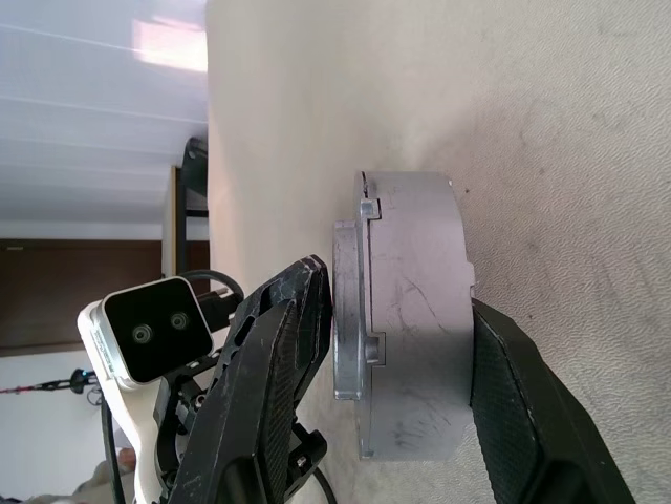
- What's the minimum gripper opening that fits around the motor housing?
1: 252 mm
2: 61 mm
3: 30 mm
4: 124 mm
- 3
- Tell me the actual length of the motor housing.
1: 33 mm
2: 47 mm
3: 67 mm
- 3
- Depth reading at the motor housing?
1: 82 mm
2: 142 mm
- 1
